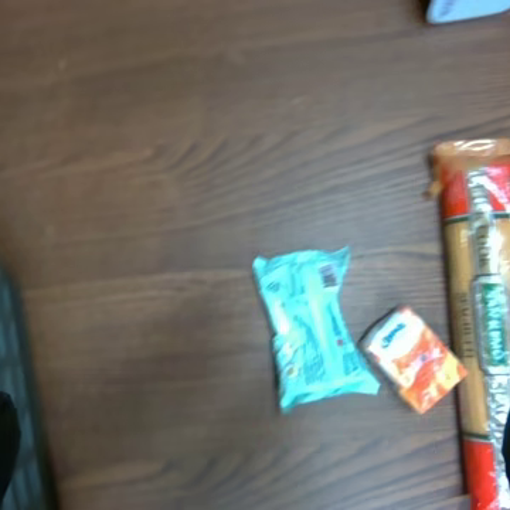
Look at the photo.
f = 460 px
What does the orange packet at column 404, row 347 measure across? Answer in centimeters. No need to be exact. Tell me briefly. The orange packet at column 404, row 347 measures 5 cm across.
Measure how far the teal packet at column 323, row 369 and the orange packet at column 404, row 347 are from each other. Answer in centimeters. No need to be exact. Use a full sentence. Taking depth into account, the teal packet at column 323, row 369 and the orange packet at column 404, row 347 are 7 cm apart.
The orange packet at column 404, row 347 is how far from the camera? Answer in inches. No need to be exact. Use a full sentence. The camera is separated from the orange packet at column 404, row 347 by 15 in.
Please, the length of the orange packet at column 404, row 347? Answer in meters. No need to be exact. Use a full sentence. Taking its longest dimension, the orange packet at column 404, row 347 measures about 0.07 m.
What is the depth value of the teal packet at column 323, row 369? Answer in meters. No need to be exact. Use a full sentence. The depth of the teal packet at column 323, row 369 is 0.38 m.
